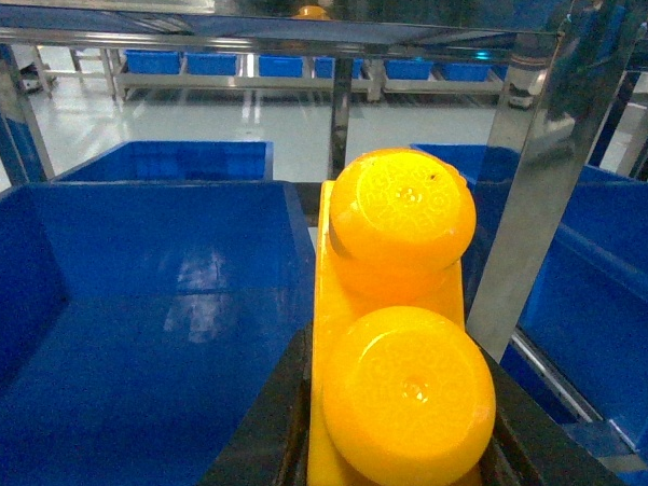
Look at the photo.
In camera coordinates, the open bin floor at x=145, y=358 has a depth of 519 millimeters.
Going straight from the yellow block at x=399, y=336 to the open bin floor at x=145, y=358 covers 520 millimeters.
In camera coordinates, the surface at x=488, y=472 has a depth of 69 millimeters.
